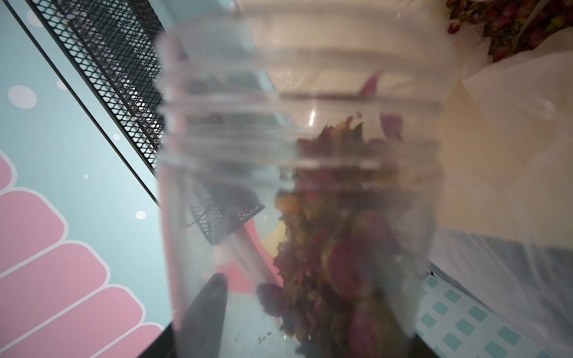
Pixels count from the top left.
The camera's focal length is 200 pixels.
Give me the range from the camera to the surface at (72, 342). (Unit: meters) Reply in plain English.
0.377 m or so.
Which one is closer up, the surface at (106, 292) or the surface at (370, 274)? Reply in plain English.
The surface at (370, 274) is nearer the lens.
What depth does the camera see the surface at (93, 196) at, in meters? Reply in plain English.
Depth: 0.353 m.
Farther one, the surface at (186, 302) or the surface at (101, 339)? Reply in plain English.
That's the surface at (101, 339).
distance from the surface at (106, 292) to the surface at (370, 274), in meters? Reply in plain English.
roughly 0.499 m
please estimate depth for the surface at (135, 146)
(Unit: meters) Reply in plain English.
About 0.338 m from the camera.
